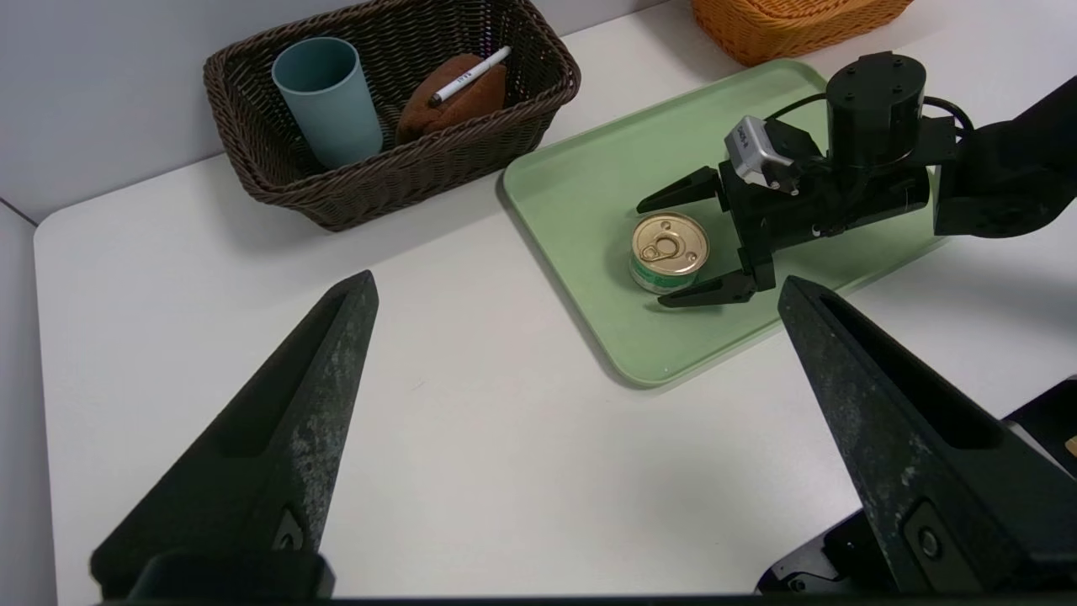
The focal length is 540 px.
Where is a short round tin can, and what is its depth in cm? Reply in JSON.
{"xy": [671, 247], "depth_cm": 46.0}
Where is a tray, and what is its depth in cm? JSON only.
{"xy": [577, 183], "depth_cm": 53.6}
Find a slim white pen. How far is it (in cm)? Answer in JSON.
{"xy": [450, 89], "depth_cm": 47.2}
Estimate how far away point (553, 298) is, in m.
0.478
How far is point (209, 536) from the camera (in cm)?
6.3
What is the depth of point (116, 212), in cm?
53.6
